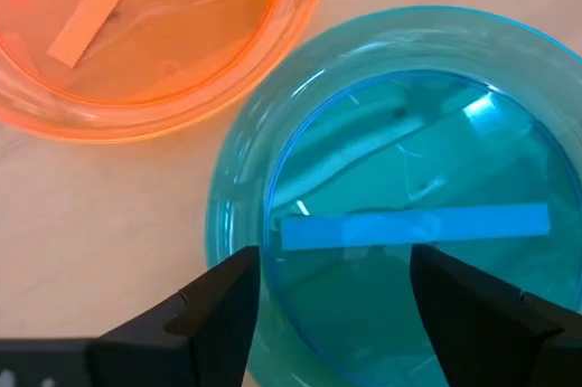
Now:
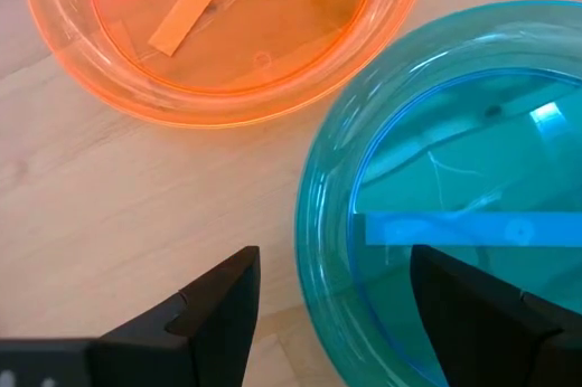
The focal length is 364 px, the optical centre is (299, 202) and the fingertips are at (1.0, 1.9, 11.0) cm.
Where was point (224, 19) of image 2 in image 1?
[129, 27]
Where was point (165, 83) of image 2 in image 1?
[67, 96]
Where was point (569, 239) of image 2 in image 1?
[475, 232]
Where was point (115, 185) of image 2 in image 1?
[19, 205]
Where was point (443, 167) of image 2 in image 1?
[355, 170]
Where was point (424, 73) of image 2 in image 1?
[331, 77]
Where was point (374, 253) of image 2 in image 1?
[291, 259]
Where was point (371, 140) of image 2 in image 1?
[281, 147]
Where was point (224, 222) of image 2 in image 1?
[139, 237]
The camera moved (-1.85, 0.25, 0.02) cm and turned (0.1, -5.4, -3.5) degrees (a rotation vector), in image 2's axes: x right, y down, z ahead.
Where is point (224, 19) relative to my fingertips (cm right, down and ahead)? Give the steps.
Same point in image 1: (129, 27)
Lens distortion: small
Corrected for the turn = (129, 27) rotated by (-0.1, 5.4, 3.5) degrees = (180, 26)
Disparity in x = 180 - 224 = -44 px
Pixels from centre = 180 - 299 = -119 px
Depth = (focal length * move right - pixels from centre * move ahead) / disparity = (364 * (-1.85) - (-119) * 0.02) / (-44) = (-673.4 - (-2.38)) / (-44) = -671.02 / (-44) = 15.3 cm
Right of the camera = (x - centre x) * depth / focal length = (224 - 299) * 15.3 / 364 = -3.2 cm
Down from the camera = (y - centre y) * depth / focal length = (19 - 202) * 15.3 / 364 = -7.7 cm
Offset = (right, down, depth) - fingertips = (-3.2, -7.7, 15.3) - (1.0, 1.9, 11.0) = (-4.2, -9.6, 4.3) cm
If I closed now, would that point be between the fingertips? no
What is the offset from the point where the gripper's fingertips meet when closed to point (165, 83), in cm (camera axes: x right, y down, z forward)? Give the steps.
Same point in image 1: (67, 96)
Lens distortion: small
Corrected for the turn = (67, 96) rotated by (-0.1, 5.4, 3.5) degrees = (119, 90)
Disparity in x = 119 - 165 = -46 px
Pixels from centre = 119 - 299 = -180 px
Depth = (focal length * move right - pixels from centre * move ahead) / disparity = (364 * (-1.85) - (-180) * 0.02) / (-46) = (-673.4 - (-3.6)) / (-46) = -669.8 / (-46) = 14.6 cm
Right of the camera = (x - centre x) * depth / focal length = (165 - 299) * 14.6 / 364 = -5.4 cm
Down from the camera = (y - centre y) * depth / focal length = (83 - 202) * 14.6 / 364 = -4.8 cm
Offset = (right, down, depth) - fingertips = (-5.4, -4.8, 14.6) - (1.0, 1.9, 11.0) = (-6.4, -6.7, 3.6) cm
If I closed now, would that point be between the fingertips? no
